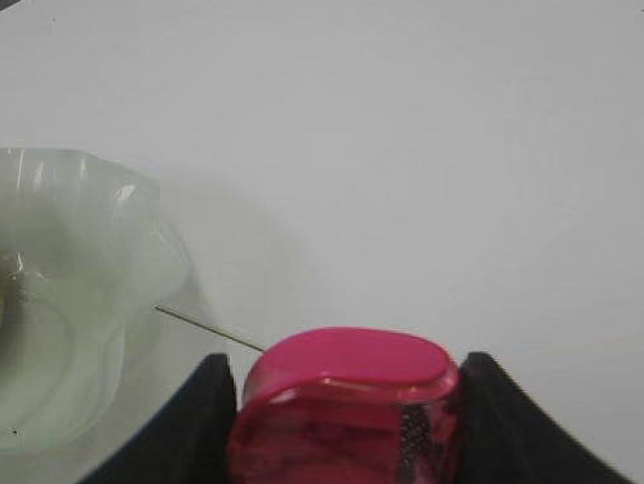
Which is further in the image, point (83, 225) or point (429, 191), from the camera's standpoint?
point (429, 191)

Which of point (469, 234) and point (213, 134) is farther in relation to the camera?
point (213, 134)

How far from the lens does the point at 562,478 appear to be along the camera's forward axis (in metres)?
0.07

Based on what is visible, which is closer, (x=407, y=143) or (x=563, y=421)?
(x=563, y=421)

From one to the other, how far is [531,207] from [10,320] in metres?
0.30

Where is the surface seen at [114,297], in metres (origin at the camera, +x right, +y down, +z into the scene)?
(-0.108, 0.029, 0.336)

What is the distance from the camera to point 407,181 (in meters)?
0.41

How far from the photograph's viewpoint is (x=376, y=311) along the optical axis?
0.33 m

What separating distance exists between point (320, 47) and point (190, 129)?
15.0 centimetres

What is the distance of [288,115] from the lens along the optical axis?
18.55 inches

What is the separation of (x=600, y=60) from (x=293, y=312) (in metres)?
0.34

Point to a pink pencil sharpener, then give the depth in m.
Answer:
(346, 430), 0.101 m

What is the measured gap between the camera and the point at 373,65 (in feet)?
1.70

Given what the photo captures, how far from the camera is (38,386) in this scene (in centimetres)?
31.3

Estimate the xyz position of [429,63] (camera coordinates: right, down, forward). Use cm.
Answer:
(8.7, -14.4, 51.0)

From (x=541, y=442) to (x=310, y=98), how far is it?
1.401ft

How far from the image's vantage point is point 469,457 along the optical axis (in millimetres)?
99

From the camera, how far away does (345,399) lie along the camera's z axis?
0.329 ft
